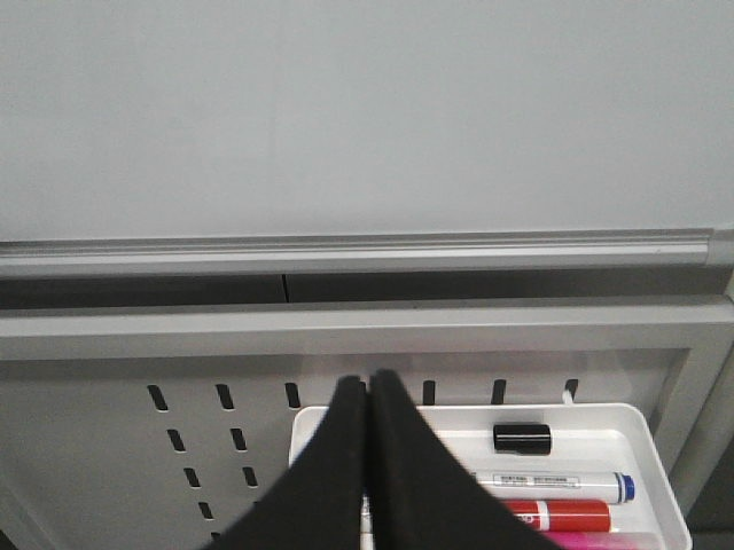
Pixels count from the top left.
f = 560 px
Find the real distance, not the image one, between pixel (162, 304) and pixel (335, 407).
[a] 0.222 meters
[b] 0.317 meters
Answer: [a] 0.222 meters
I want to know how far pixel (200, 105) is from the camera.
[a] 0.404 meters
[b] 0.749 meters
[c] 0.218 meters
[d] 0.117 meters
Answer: [c] 0.218 meters
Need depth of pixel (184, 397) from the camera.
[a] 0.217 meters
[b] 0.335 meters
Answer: [b] 0.335 meters
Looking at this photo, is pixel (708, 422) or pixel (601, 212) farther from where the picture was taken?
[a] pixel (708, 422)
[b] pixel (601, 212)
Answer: [a] pixel (708, 422)
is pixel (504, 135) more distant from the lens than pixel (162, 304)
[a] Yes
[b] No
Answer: [b] No
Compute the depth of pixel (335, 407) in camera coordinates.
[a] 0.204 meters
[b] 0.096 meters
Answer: [b] 0.096 meters
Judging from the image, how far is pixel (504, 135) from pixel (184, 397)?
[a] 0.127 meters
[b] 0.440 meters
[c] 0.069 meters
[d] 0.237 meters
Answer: [d] 0.237 meters
